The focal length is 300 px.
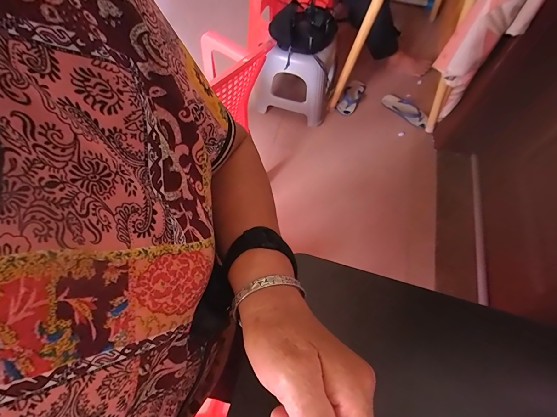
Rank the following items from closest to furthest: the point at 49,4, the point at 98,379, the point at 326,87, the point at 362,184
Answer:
the point at 49,4
the point at 98,379
the point at 326,87
the point at 362,184

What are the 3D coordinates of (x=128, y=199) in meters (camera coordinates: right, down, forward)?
(-0.087, -0.005, 0.176)

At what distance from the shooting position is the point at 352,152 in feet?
5.441

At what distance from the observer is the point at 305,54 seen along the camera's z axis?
1.121m

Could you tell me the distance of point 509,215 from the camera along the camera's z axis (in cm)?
132.7

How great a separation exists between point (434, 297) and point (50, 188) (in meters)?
0.542

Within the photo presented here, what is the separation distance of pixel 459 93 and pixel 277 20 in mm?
717

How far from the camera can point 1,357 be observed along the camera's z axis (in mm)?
146

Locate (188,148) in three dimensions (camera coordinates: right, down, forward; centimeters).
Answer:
(-6.9, -4.6, 23.3)

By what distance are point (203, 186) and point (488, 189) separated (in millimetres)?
1537

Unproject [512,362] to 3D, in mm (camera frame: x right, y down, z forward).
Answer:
(328, 215, 426)

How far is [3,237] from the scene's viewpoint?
0.139m

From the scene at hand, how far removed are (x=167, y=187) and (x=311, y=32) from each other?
1.138m

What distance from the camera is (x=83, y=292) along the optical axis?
0.552 feet

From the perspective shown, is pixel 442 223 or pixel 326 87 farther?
pixel 442 223

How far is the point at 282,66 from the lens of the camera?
1199 millimetres

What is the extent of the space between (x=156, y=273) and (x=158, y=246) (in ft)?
0.054

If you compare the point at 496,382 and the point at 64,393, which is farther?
the point at 496,382

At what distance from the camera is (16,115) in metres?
0.135

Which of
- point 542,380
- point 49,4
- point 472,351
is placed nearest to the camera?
point 49,4

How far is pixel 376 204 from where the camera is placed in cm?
161.7

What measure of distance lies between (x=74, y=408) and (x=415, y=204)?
5.074 ft

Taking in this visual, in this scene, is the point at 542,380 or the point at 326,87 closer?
the point at 542,380
